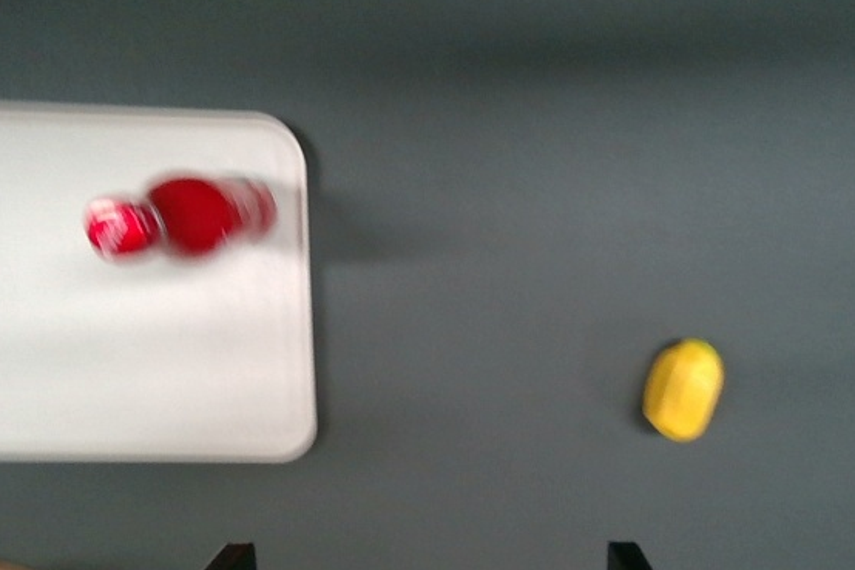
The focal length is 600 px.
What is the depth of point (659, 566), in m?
0.550
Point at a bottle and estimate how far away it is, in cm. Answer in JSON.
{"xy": [189, 213], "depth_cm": 31.5}
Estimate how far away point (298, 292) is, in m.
0.462
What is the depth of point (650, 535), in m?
0.541
